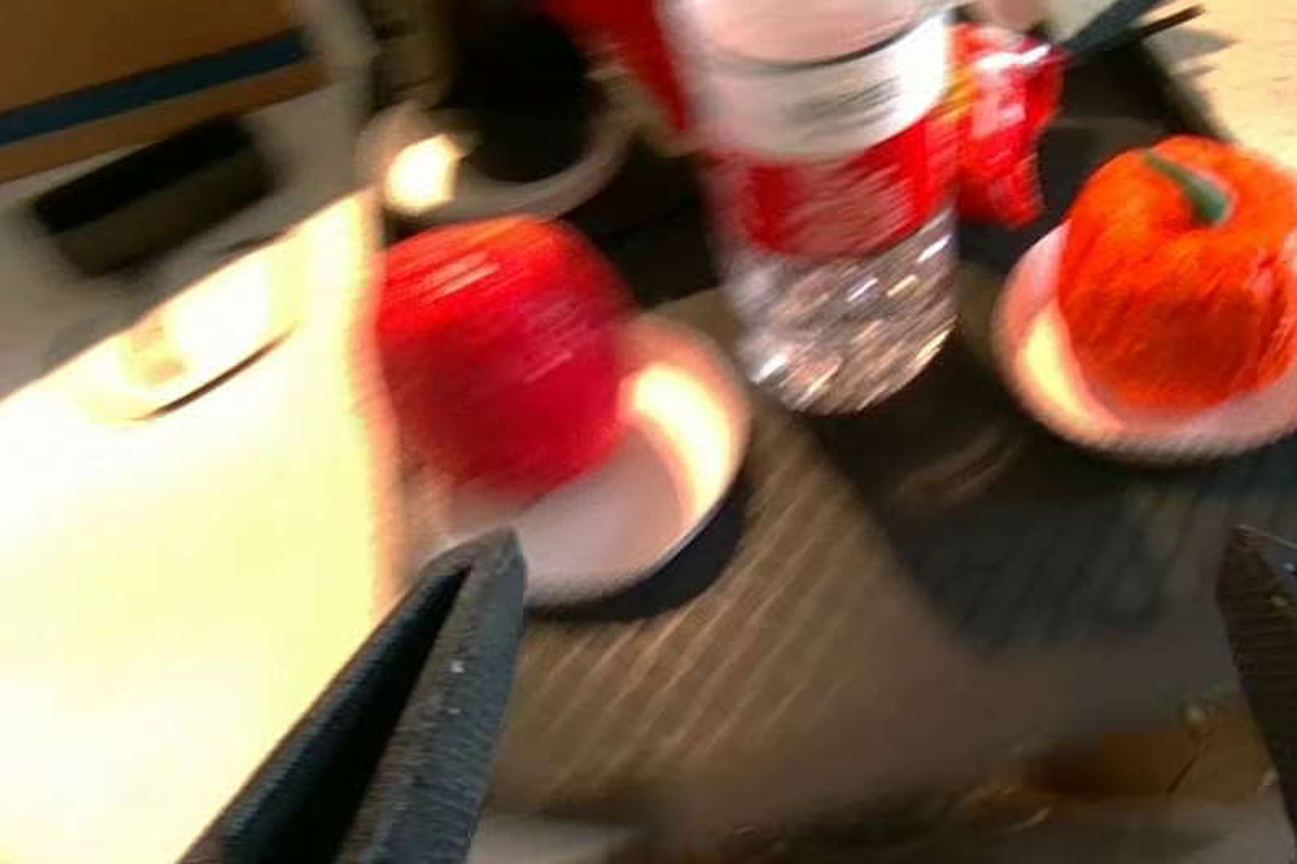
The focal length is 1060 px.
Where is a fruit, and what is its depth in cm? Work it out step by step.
Location: (461, 353)
Edge pixels: (490, 487), (511, 216)
Span in the image = √((511 - 490)² + (487 - 216)²) = 272 px
Real span ≈ 7.8 cm
Distance from the camera = focal length · real span / span in the image = 1060 · 7.8 / 272 = 30.4 cm
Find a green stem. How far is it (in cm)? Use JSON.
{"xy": [1204, 192], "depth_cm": 29.5}
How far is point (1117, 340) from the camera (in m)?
0.310
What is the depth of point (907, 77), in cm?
26.0
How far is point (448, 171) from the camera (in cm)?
43.6
